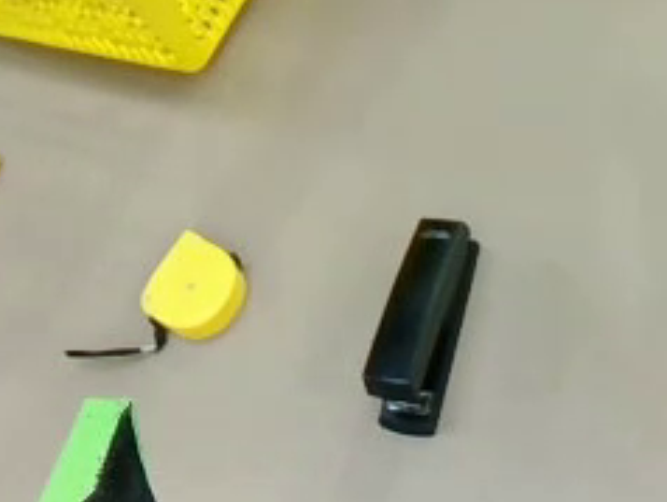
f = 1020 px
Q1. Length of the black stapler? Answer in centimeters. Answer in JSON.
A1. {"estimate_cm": 11.9}

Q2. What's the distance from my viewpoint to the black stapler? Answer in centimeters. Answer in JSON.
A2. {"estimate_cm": 53.3}

